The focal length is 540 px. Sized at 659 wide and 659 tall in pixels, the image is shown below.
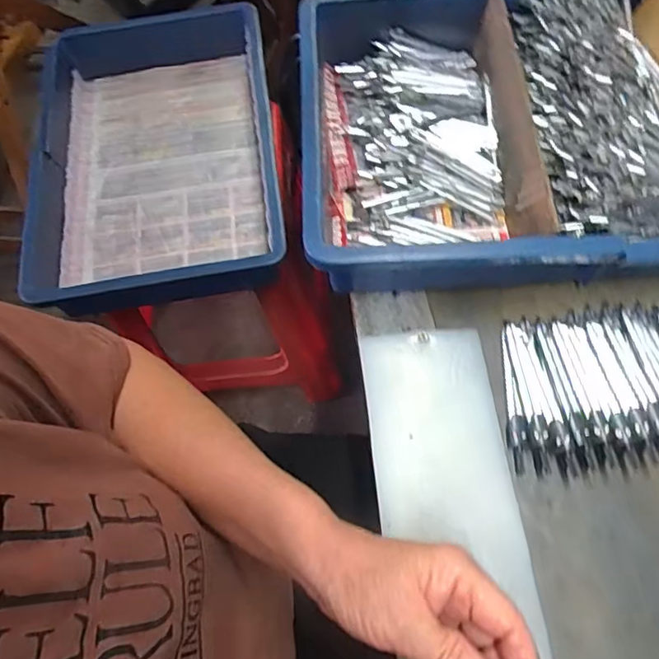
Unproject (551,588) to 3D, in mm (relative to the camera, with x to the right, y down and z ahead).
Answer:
(144, 168, 344)

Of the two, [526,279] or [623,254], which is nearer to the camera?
[623,254]

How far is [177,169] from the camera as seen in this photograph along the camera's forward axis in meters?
0.707

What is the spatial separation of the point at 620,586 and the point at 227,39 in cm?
75.6

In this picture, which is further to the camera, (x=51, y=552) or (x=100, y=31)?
(x=100, y=31)

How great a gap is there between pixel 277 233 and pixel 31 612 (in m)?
0.438

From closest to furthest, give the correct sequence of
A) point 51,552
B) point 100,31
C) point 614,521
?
1. point 51,552
2. point 614,521
3. point 100,31

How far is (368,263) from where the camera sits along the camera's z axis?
1.221ft

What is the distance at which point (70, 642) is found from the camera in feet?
0.704

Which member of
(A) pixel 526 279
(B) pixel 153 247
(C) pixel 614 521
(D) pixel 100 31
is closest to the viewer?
(C) pixel 614 521

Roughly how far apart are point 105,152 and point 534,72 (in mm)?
527

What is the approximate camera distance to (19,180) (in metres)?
1.015

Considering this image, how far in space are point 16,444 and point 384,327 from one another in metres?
0.274

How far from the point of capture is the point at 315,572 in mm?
268

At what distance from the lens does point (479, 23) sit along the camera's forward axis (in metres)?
0.506

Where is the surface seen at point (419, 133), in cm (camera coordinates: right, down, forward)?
(7.7, -16.7, 46.0)

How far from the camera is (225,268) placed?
0.568m

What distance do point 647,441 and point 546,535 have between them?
0.312ft

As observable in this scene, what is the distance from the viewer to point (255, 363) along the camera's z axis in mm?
925

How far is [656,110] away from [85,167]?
631mm

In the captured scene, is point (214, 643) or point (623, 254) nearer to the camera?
point (214, 643)

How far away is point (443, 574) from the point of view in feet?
0.842

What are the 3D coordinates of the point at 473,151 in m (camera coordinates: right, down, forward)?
(0.126, -0.156, 0.473)
